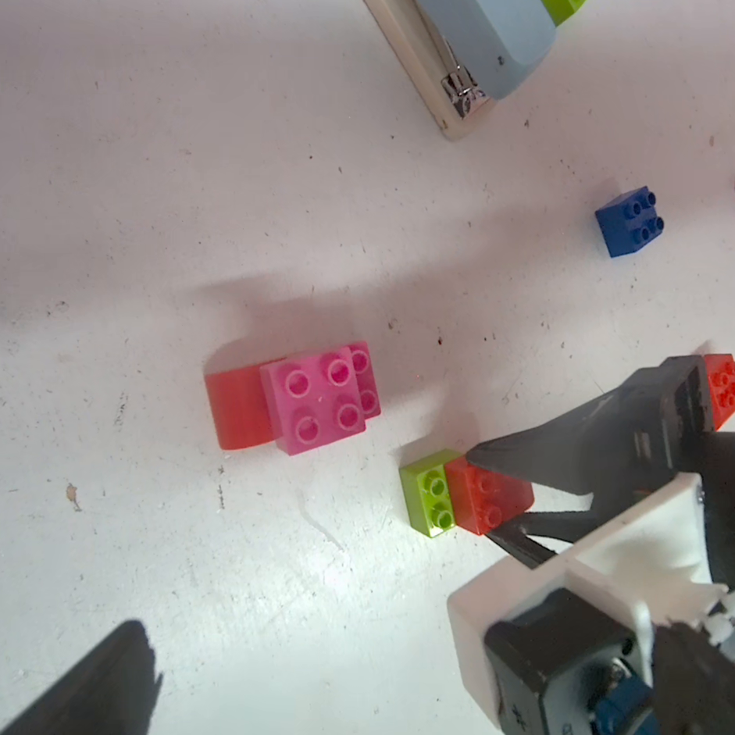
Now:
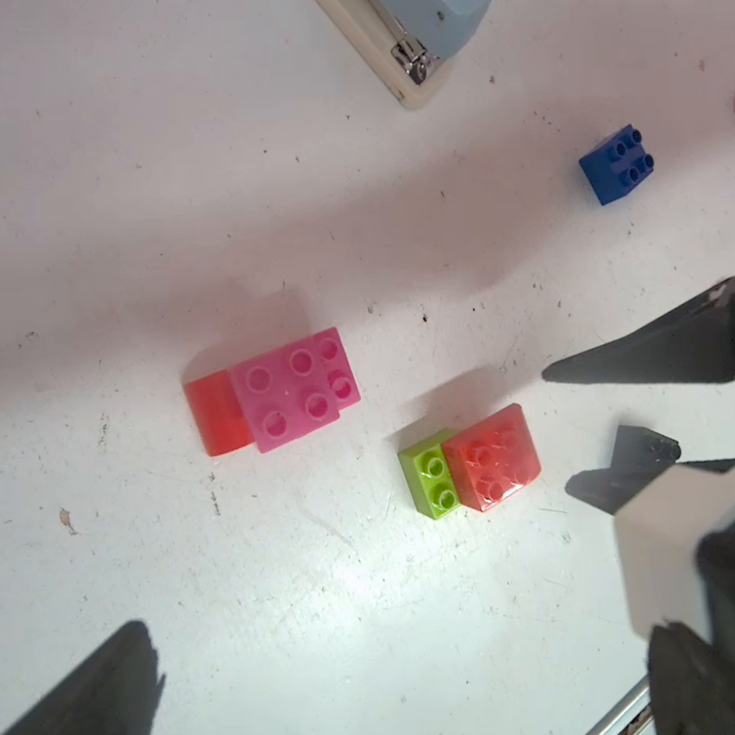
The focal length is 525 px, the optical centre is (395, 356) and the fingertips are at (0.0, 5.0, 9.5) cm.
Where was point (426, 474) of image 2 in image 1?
[428, 492]
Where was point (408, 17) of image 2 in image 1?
[468, 56]
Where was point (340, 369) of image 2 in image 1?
[366, 382]
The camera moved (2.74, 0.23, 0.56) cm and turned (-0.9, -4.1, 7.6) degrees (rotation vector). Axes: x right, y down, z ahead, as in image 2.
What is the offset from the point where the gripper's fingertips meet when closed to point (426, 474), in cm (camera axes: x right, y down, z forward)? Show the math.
In image 1: (428, 492)
Lens distortion: small
With the camera's turn undone = (428, 492) rotated by (0.9, 4.1, -7.6) degrees = (483, 476)
Parallax in x = 483 - 426 = 57 px
Pixels from centre = 483 - 395 = 88 px
Depth = (focal length * move right - pixels from centre * move ahead) / parallax = (525 * 2.74 - 88 * 0.56) / 57 = (1438.5 - 49.28) / 57 = 1389.22 / 57 = 24.4 cm
Right of the camera ~ 1.4 cm
Down from the camera ~ 5.2 cm
Offset = (right, down, depth) - fingertips = (1.4, 5.2, 24.4) - (0.0, 5.0, 9.5) = (1.4, 0.2, 14.9) cm
Would closing now pinch that exact spot? no
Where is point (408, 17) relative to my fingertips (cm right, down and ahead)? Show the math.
In image 1: (468, 56)
Lens distortion: small
With the camera's turn undone = (468, 56) rotated by (0.9, 4.1, -7.6) degrees = (466, 32)
Parallax in x = 466 - 408 = 58 px
Pixels from centre = 466 - 395 = 71 px
Depth = (focal length * move right - pixels from centre * move ahead) / parallax = (525 * 2.74 - 71 * 0.56) / 58 = (1438.5 - 39.76) / 58 = 1398.74 / 58 = 24.1 cm
Right of the camera ~ 0.6 cm
Down from the camera ~ -14.6 cm
Offset = (right, down, depth) - fingertips = (0.6, -14.6, 24.1) - (0.0, 5.0, 9.5) = (0.6, -19.6, 14.6) cm
Would closing now pinch that exact spot? no
